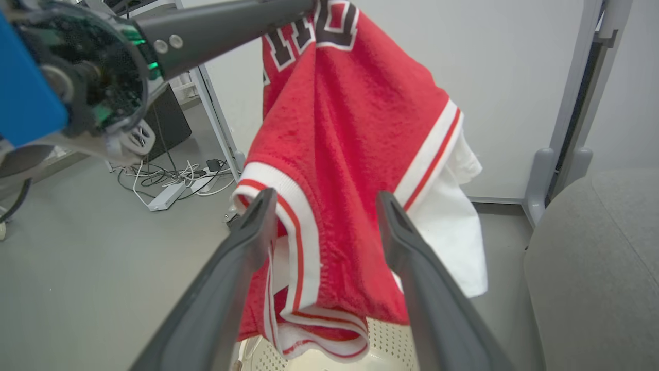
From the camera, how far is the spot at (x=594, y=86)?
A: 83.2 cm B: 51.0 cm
B
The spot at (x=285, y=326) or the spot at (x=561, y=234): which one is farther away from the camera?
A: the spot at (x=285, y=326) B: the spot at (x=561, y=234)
B
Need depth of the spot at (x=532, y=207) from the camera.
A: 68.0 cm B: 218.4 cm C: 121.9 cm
A
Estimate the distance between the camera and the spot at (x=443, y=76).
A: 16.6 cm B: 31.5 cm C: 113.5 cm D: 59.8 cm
D
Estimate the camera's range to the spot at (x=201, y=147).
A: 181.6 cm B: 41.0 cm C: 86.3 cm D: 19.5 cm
A
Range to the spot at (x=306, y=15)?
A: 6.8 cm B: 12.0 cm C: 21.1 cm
B
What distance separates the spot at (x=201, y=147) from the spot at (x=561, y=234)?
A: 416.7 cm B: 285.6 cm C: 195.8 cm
C
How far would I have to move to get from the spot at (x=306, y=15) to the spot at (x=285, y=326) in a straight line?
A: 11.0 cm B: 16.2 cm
B
